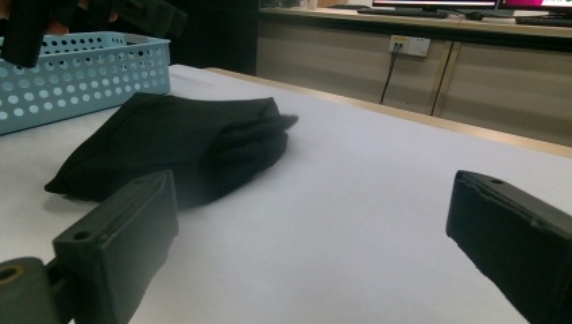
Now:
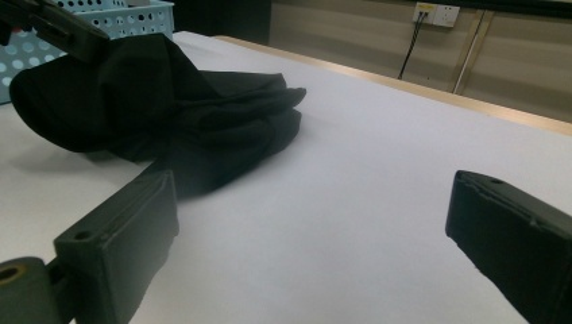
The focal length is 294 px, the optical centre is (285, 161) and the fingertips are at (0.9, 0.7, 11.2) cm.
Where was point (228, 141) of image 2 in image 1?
[224, 158]
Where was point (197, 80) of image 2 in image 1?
[195, 106]
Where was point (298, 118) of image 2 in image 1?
[285, 138]
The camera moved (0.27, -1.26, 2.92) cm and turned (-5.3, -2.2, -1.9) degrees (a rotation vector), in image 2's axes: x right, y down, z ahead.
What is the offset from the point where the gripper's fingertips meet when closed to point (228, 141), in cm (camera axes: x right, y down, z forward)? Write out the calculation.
Same point in image 1: (224, 158)
Lens distortion: small
With the camera's turn undone = (224, 158) rotated by (5.3, 2.2, 1.9) degrees = (236, 129)
Shift in y = 129 - 141 = -12 px
Pixels from centre = 129 - 161 = -32 px
Depth = (focal length * move down - pixels from centre * move ahead) / shift = (294 * (-1.26) - (-32) * 2.92) / (-12) = (-370.44 - (-93.44)) / (-12) = -277 / (-12) = 23.1 cm
Right of the camera = (x - centre x) * depth / focal length = (228 - 285) * 23.1 / 294 = -4.5 cm
Down from the camera = (y - centre y) * depth / focal length = (141 - 161) * 23.1 / 294 = -1.6 cm
Offset = (right, down, depth) - fingertips = (-4.5, -1.6, 23.1) - (0.9, 0.7, 11.2) = (-5.4, -2.3, 11.9) cm
Between the fingers? no
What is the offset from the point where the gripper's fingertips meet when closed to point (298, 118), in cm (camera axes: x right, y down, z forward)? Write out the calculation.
Same point in image 1: (285, 138)
Lens distortion: small
With the camera's turn undone = (285, 138) rotated by (5.3, 2.2, 1.9) degrees = (298, 111)
Shift in y = 111 - 118 = -7 px, too small to triangulate
Depth: about 30.3 cm
Right of the camera = (x - centre x) * depth / focal length = (298 - 285) * 30.3 / 294 = 1.3 cm
Down from the camera = (y - centre y) * depth / focal length = (118 - 161) * 30.3 / 294 = -4.4 cm
Offset = (right, down, depth) - fingertips = (1.3, -4.4, 30.3) - (0.9, 0.7, 11.2) = (0.4, -5.1, 19.1) cm
Between the fingers? no
